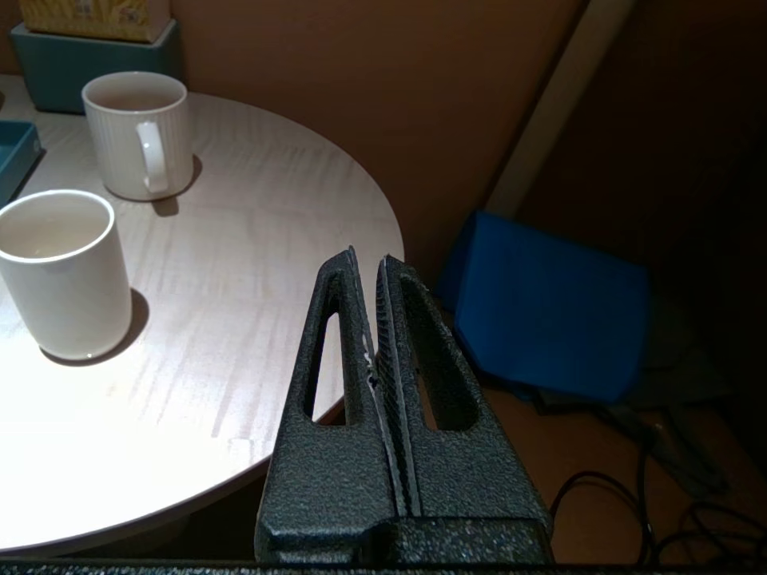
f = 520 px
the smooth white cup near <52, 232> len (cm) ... 12
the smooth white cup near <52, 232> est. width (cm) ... 7
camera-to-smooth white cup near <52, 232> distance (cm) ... 35
